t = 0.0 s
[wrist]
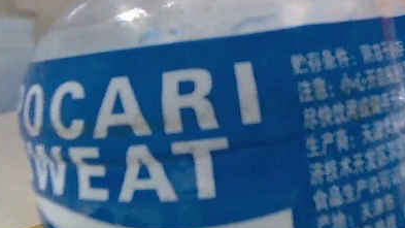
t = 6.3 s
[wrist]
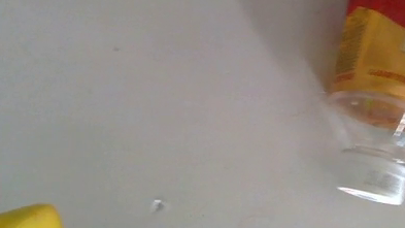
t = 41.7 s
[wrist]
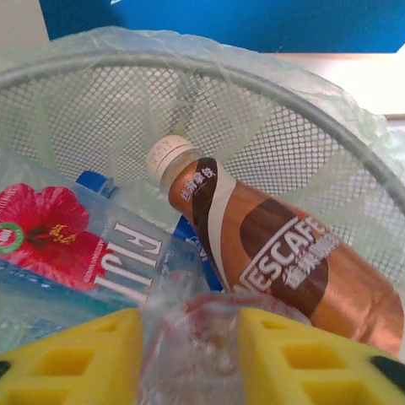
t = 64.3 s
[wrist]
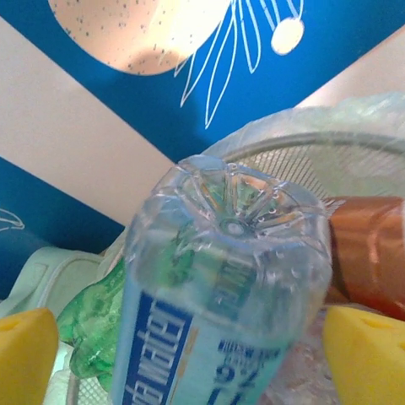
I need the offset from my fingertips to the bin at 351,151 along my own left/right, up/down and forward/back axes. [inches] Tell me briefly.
The bin at 351,151 is 3 inches right, 1 inch up and 4 inches forward.
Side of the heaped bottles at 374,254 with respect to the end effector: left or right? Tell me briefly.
That's right.
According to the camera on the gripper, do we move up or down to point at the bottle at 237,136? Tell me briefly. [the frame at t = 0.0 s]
Up, as the camera sees it.
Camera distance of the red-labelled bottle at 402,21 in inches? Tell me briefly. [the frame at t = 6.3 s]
7 inches from the camera.
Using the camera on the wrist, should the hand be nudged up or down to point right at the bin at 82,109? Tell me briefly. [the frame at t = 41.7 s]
Shift up, then it points at the bin at 82,109.
